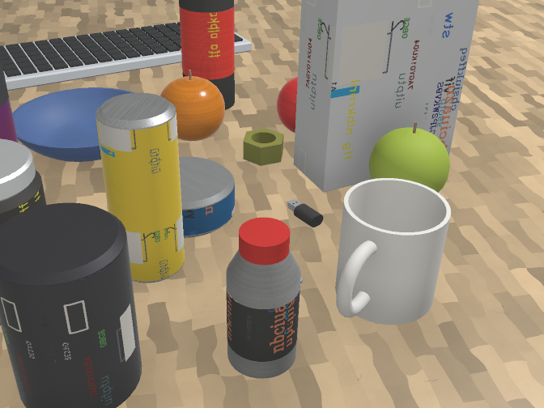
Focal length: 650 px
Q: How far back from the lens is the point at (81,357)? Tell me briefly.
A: It's roughly 35.1cm from the lens.
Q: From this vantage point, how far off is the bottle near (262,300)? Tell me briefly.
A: Close to 37.7cm.
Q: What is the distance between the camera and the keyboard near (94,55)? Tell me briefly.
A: It's roughly 85.3cm from the lens.
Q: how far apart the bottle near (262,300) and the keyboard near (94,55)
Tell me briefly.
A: About 58.5cm apart.
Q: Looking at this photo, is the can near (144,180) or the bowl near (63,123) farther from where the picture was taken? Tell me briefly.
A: The bowl, by depth.
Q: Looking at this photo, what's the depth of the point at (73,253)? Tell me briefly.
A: It's about 33.6cm away.
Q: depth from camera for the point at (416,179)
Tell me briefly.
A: Maybe 55.2cm.
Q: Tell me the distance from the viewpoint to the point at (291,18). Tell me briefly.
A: About 107.1cm.
